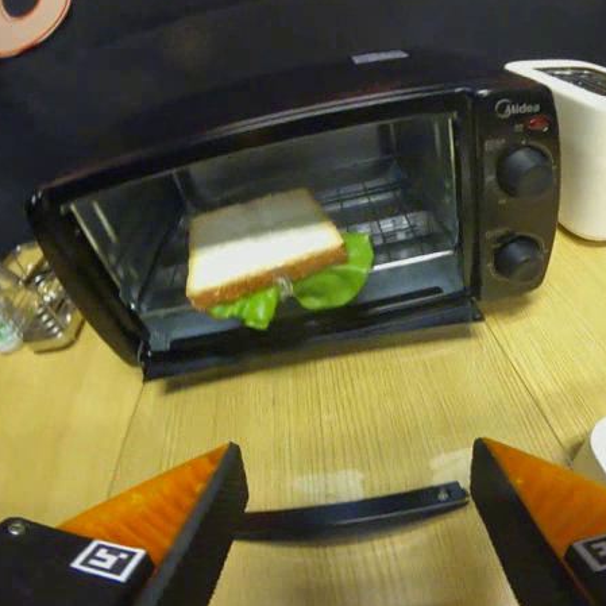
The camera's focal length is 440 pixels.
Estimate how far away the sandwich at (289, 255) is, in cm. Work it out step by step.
Real size: about 12.0 cm
Opposite edges: (187, 283), (365, 235)
Size in pixels = sqrt((365 - 187)^2 + (283 - 235)^2) = 184 px
Depth = focal length * real size / size in pixels = 440 * 12.0 / 184 = 28.7 cm
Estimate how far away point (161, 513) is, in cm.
9.3
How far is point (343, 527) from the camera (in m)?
0.209
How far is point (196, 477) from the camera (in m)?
0.118
